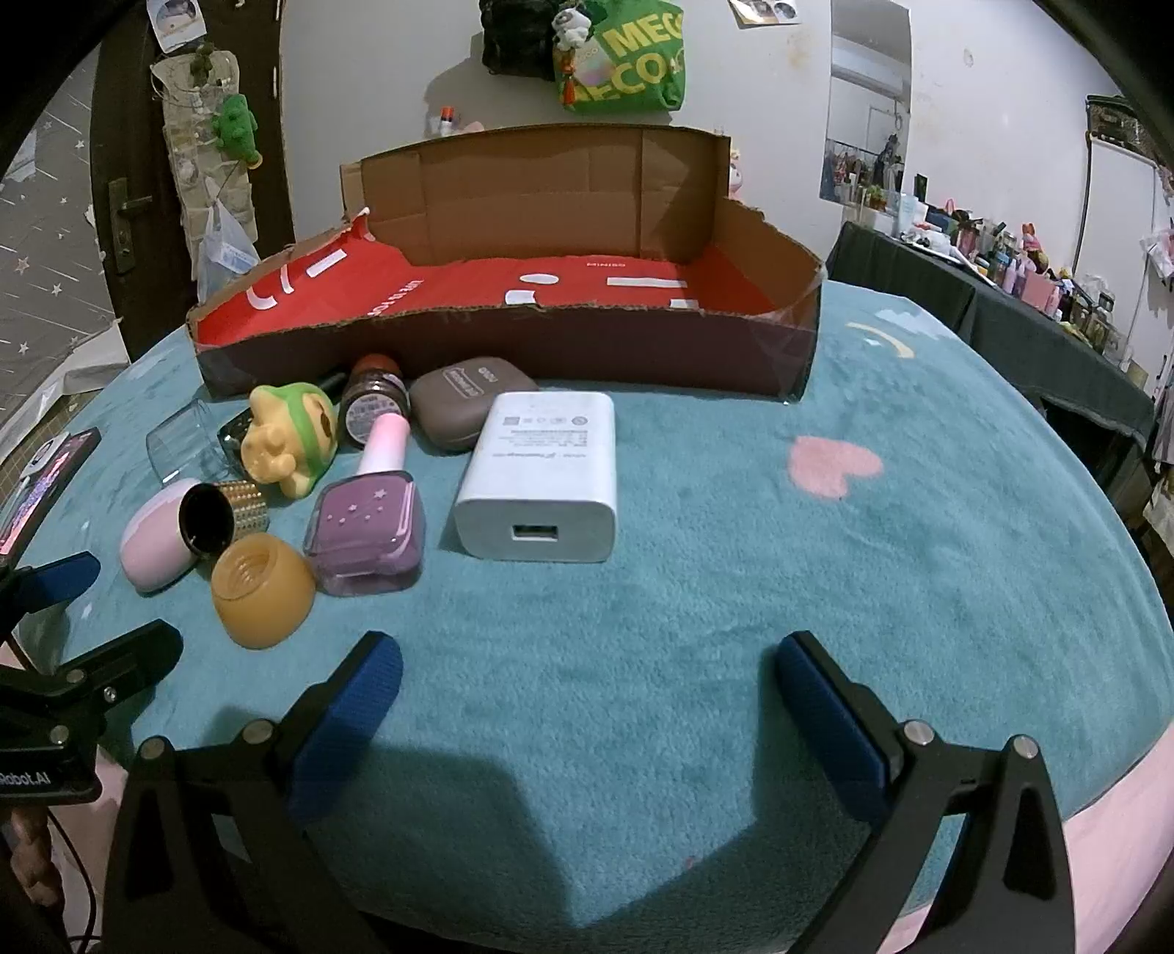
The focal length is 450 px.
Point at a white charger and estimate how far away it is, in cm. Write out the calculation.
Pixel: (544, 478)
Edges: (464, 475), (616, 477)
Span in the image = √((616 − 464)² + (477 − 475)²) = 152 px
Real span ≈ 4.4 cm
Distance = focal length × real span / span in the image = 450 × 4.4 / 152 = 13.0 cm
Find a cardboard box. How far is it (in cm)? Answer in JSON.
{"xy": [514, 353], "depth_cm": 19.7}
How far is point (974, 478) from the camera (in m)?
0.166
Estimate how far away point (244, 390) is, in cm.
21.9
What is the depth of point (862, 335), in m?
0.292
